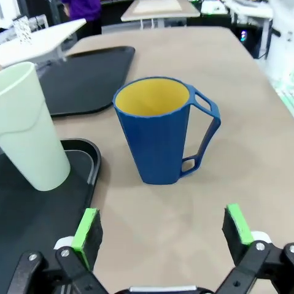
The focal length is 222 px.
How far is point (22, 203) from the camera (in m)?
0.27
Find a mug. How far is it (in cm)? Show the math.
Pixel: (163, 137)
Endpoints: (127, 141), (218, 107)
Apparent size = sqrt((218 - 127)**2 + (141 - 107)**2) = 97 px
Physical size ~ 10.1 cm
Depth = focal length * physical size / apparent size = 222 * 10.1 / 97 = 23.1 cm
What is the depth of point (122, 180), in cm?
29.3
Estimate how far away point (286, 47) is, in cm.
60.3
